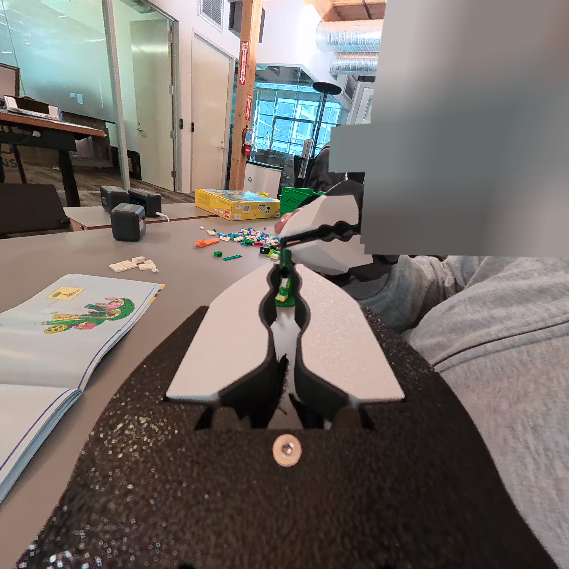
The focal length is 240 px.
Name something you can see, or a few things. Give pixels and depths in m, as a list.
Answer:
- grey table (172, 258): 0.456 m
- grey sleeve (492, 354): 0.157 m
- yellow box (237, 203): 0.764 m
- open instruction booklet (77, 317): 0.271 m

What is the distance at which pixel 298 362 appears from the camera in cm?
7.3

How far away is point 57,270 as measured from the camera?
34.9 centimetres

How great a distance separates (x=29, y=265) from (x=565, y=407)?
1.841ft

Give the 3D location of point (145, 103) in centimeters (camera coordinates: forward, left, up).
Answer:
(413.0, 239.7, 312.5)

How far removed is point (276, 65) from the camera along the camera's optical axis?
4363 mm

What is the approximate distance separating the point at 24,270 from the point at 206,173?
17.348 ft

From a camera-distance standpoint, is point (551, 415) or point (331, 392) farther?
point (551, 415)

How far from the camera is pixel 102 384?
21.1 cm

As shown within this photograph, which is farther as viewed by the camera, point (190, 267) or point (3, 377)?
point (190, 267)

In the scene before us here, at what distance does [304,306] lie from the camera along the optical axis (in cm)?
9.7

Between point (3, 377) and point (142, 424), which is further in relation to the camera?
point (3, 377)

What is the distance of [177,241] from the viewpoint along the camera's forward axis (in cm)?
53.9

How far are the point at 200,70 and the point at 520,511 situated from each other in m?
5.609

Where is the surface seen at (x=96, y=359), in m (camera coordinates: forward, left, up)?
(0.218, 0.172, -0.069)

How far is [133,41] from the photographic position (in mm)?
3370

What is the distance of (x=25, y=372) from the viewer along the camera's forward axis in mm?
199

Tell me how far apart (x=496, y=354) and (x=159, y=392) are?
19.4 centimetres
